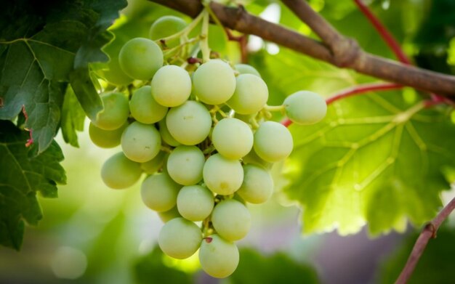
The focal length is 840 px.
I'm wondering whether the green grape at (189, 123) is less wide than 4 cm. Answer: yes
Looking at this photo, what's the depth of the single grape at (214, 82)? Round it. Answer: Estimated at 31 cm.
